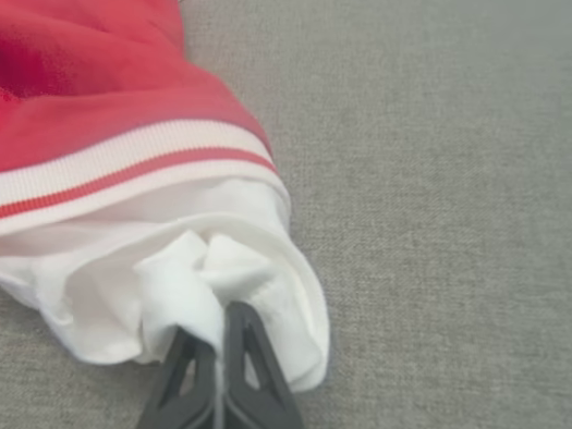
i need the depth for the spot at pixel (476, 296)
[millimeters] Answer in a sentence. In camera coordinates, the spot at pixel (476, 296) has a depth of 138mm.
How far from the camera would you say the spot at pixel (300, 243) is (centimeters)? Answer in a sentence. The spot at pixel (300, 243) has a depth from the camera of 15.0cm.
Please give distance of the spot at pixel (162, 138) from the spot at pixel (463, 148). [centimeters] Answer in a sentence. The straight-line distance between the spot at pixel (162, 138) and the spot at pixel (463, 148) is 9.6cm.
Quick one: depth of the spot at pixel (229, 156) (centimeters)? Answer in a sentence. The spot at pixel (229, 156) lies at roughly 12.3cm from the camera.
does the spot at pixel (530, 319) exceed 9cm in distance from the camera yes
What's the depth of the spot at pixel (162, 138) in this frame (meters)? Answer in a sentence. The distance between the lens and the spot at pixel (162, 138) is 0.123m.
